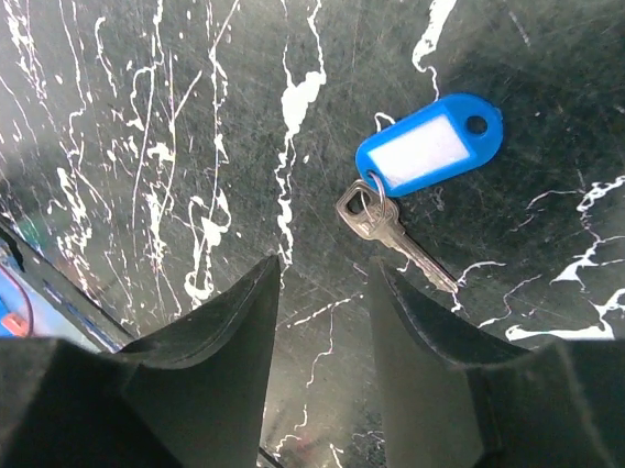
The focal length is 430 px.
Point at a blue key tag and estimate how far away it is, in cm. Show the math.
Position in the image: (448, 138)
Opposite edges: (414, 112), (447, 178)
Apparent span = √((447 − 414)² + (178 − 112)²) = 74 px
True span ≈ 2.2 cm
Distance from the camera = focal length × true span / apparent span = 430 × 2.2 / 74 = 12.8 cm
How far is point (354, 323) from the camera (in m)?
0.20
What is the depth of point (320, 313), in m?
0.21
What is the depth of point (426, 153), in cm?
12.7
